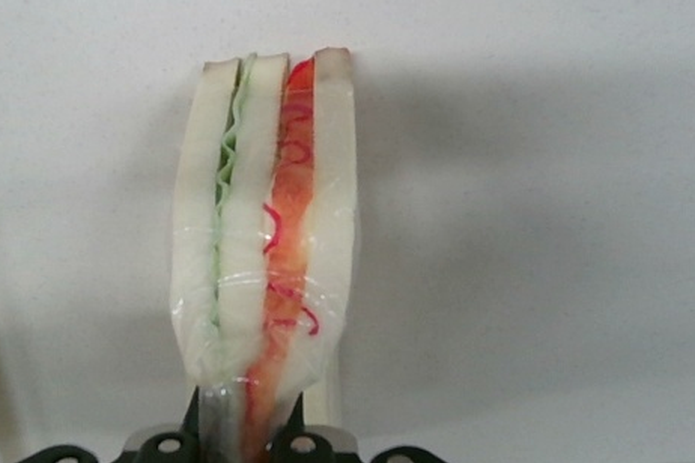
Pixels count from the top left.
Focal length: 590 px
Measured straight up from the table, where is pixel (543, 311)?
0 millimeters
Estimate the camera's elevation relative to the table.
196 millimeters
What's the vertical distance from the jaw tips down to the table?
58 millimeters
